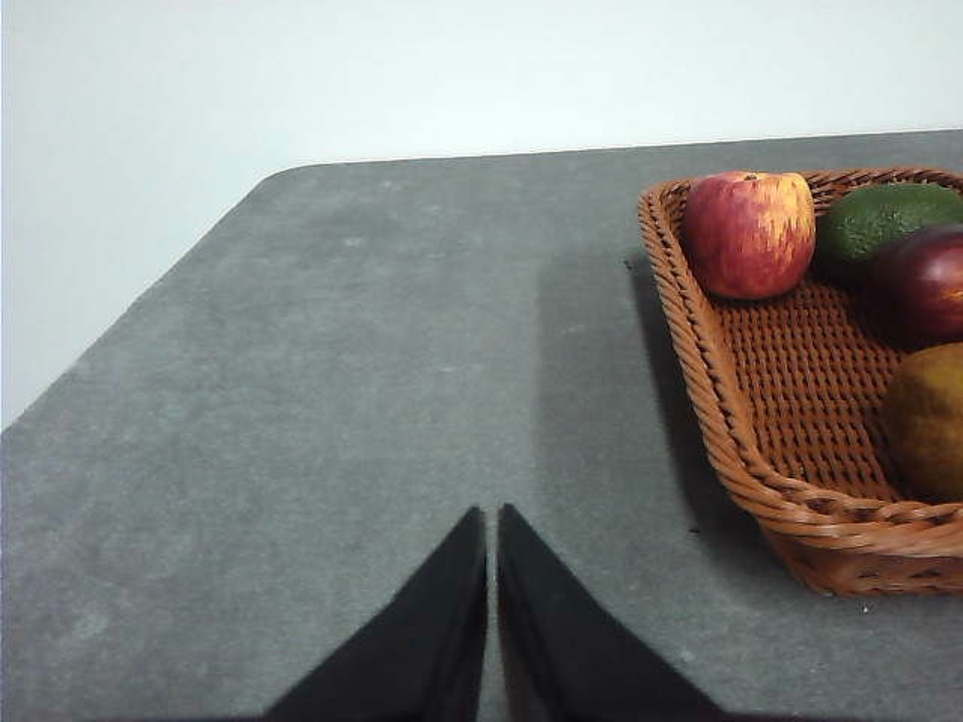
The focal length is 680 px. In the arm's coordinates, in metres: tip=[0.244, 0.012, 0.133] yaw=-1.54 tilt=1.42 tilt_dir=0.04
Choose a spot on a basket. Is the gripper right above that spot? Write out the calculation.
Basket: at (787, 376)
Going straight down, the gripper lands: below the picture
Gap right in the picture ≈ 0.134 m
Gap up in the picture ≈ 0.192 m
Picture right, in the arm's axes = (cos(yaw), sin(yaw)) = (cos(-1.54), sin(-1.54)) = (0.031, -1.000)
Picture up, in the arm's axes = (-sin(yaw), cos(yaw)) = (1.000, 0.031)
Move = gap right · picture right + gap up · picture up = 0.134 · (0.031, -1.000) + 0.192 · (1.000, 0.031) = (0.196, -0.128) m
Target = tip + move = (0.244, 0.012) + (0.196, -0.128) = (0.440, -0.116) m
Distance to move = √(0.196² + (-0.128)²) = 0.234 m
Lined up (within 0.02 m)? 0.234 ≥ 0.02, so no
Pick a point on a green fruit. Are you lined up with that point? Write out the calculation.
Green fruit: at (870, 217)
Going straight down, the gripper lands: below the picture
Gap right in the picture ≈ 0.200 m
Gap up in the picture ≈ 0.268 m
Picture right, in the arm's axes = (cos(yaw), sin(yaw)) = (cos(-1.54), sin(-1.54)) = (0.031, -1.000)
Picture up, in the arm's axes = (-sin(yaw), cos(yaw)) = (1.000, 0.031)
Move = gap right · picture right + gap up · picture up = 0.200 · (0.031, -1.000) + 0.268 · (1.000, 0.031) = (0.274, -0.192) m
Target = tip + move = (0.244, 0.012) + (0.274, -0.192) = (0.518, -0.180) m
Distance to move = √(0.274² + (-0.192)²) = 0.335 m
Lined up (within 0.02 m)? 0.335 ≥ 0.02, so no
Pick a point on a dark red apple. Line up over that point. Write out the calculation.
Dark red apple: at (914, 289)
Going straight down, the gripper lands: below the picture
Gap right in the picture ≈ 0.191 m
Gap up in the picture ≈ 0.201 m
Picture right, in the arm's axes = (cos(yaw), sin(yaw)) = (cos(-1.54), sin(-1.54)) = (0.031, -1.000)
Picture up, in the arm's axes = (-sin(yaw), cos(yaw)) = (1.000, 0.031)
Move = gap right · picture right + gap up · picture up = 0.191 · (0.031, -1.000) + 0.201 · (1.000, 0.031) = (0.207, -0.185) m
Target = tip + move = (0.244, 0.012) + (0.207, -0.185) = (0.451, -0.173) m
Distance to move = √(0.207² + (-0.185)²) = 0.278 m
Lined up to begin with (within 0.02 m)? 0.278 ≥ 0.02, so no
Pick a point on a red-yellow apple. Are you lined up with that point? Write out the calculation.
Red-yellow apple: at (747, 221)
Going straight down, the gripper lands: below the picture
Gap right in the picture ≈ 0.130 m
Gap up in the picture ≈ 0.254 m
Picture right, in the arm's axes = (cos(yaw), sin(yaw)) = (cos(-1.54), sin(-1.54)) = (0.031, -1.000)
Picture up, in the arm's axes = (-sin(yaw), cos(yaw)) = (1.000, 0.031)
Move = gap right · picture right + gap up · picture up = 0.130 · (0.031, -1.000) + 0.254 · (1.000, 0.031) = (0.258, -0.122) m
Target = tip + move = (0.244, 0.012) + (0.258, -0.122) = (0.502, -0.110) m
Distance to move = √(0.258² + (-0.122)²) = 0.285 m
Lined up (within 0.02 m)? 0.285 ≥ 0.02, so no
